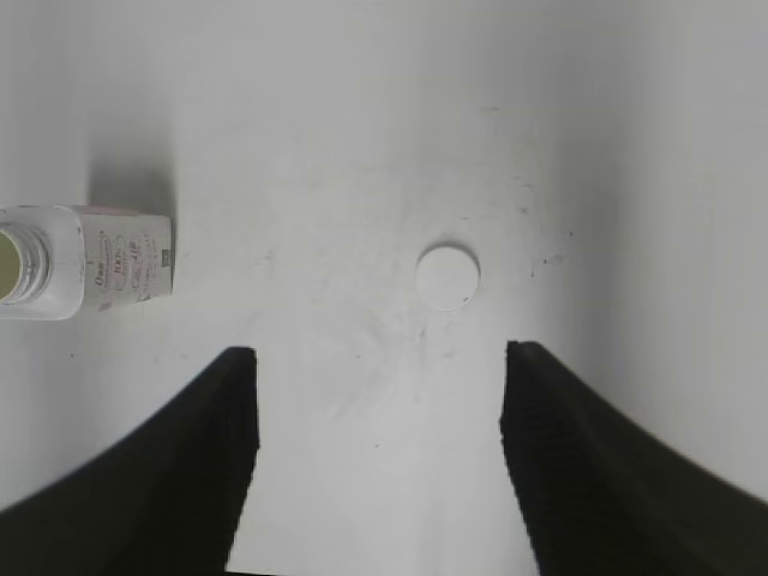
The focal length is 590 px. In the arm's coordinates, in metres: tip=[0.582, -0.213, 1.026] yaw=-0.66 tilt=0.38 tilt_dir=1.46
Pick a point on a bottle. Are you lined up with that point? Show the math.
Bottle: at (70, 258)
Going straight down, the gripper lands at: (455, 269)
Gap right in the picture ≈ -0.181 m
Gap up in the picture ≈ 0.013 m
Picture right, in the arm's axes = (cos(yaw), sin(yaw)) = (cos(-0.66), sin(-0.66)) = (0.790, -0.613)
Picture up, in the arm's axes = (-sin(yaw), cos(yaw)) = (0.613, 0.790)
Move = gap right × picture right + gap up × picture up = -0.181 × (0.790, -0.613) + 0.013 × (0.613, 0.790) = (-0.135, 0.121) m
New position = tip + move = (0.582, -0.213) + (-0.135, 0.121) = (0.447, -0.092) m
Length of the move = √((-0.135)² + 0.121²) = 0.181 m
Lined up (within 0.02 m)? 0.181 ≥ 0.02, so no
